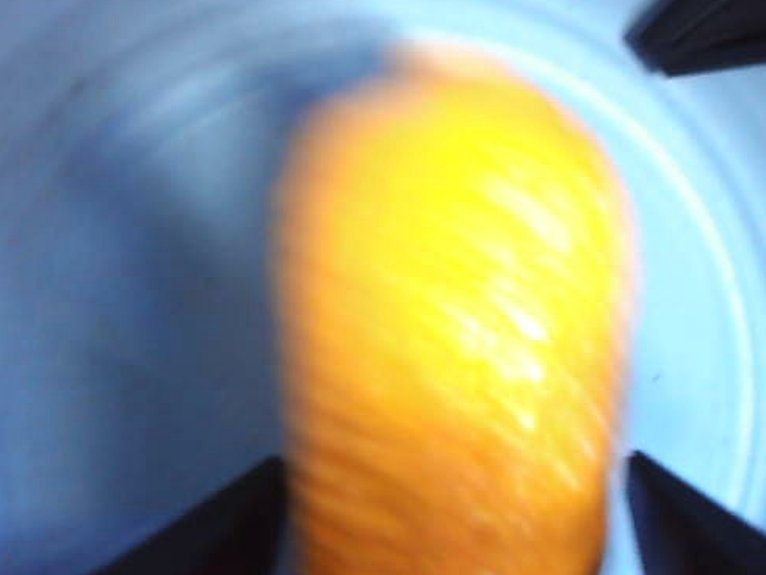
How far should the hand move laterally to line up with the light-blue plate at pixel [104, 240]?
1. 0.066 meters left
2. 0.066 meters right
1
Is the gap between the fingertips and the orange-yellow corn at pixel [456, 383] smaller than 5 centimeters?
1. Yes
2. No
1
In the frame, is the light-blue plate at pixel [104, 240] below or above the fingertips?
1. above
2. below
1
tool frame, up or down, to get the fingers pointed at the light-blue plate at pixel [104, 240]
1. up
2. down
1
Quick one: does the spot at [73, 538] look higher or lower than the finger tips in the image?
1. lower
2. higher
1
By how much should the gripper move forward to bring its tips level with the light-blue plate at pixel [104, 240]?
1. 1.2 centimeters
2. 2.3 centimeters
2
